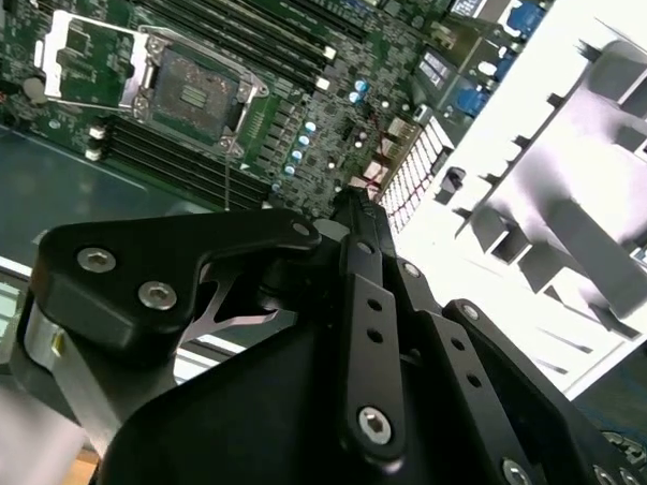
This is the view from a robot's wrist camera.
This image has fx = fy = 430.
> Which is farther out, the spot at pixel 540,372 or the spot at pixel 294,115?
the spot at pixel 294,115
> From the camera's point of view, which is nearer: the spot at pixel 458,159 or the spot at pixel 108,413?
the spot at pixel 108,413
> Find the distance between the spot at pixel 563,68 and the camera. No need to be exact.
33 cm
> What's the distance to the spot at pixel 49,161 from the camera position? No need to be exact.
34 cm
